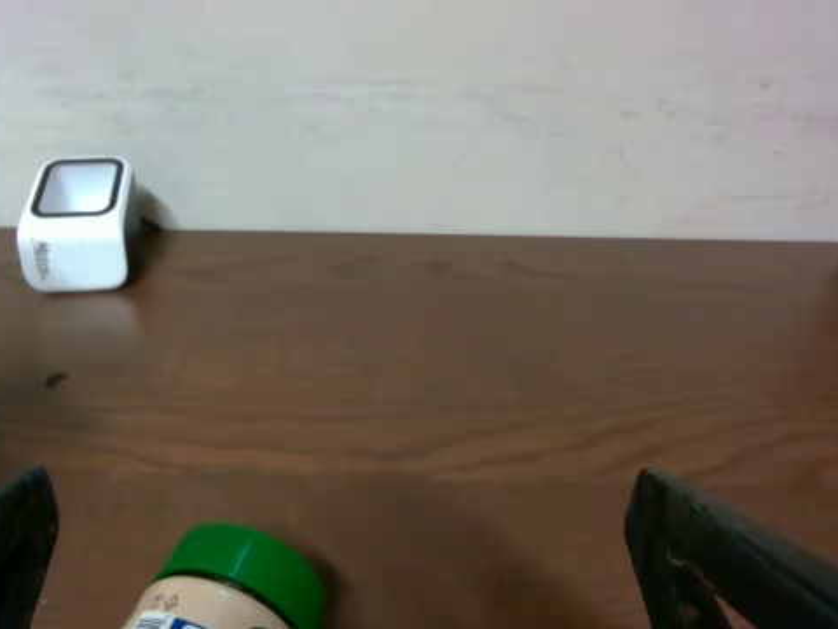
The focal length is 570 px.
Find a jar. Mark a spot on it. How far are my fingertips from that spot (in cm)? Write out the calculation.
Where the fingertips would meet: at (334, 520), depth ≈ 9.5 cm
Jar: at (238, 582), depth ≈ 19.5 cm
Ahead = object depth - fingertip depth = 19.5 - 9.5 = 10.0 cm
Right of the fingertips ≈ -3.3 cm
Down from the fingertips ≈ 5.8 cm
Total distance = √(ahead² + right² + down²) = √(10.0² + (-3.3)² + 5.8²) = 12.0 cm
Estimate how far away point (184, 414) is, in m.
0.366
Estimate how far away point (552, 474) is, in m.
0.324
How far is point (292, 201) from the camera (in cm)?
60.3
